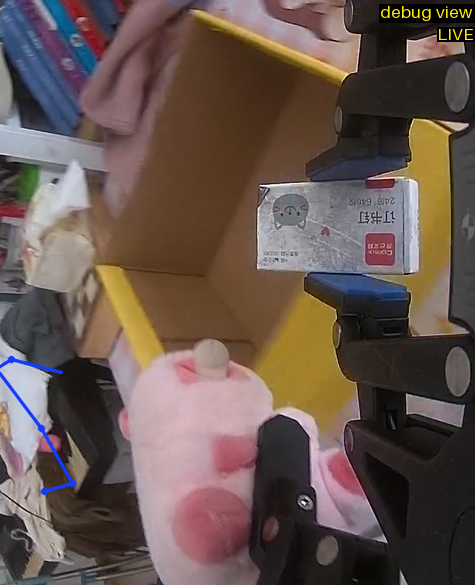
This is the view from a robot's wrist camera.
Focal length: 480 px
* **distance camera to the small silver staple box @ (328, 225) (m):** 0.139
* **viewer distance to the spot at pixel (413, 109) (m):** 0.066
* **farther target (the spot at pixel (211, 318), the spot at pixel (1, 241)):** spot at pixel (1, 241)
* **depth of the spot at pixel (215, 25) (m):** 0.295
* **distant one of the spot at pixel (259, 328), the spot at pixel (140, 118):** spot at pixel (140, 118)
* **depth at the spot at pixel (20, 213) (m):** 0.720
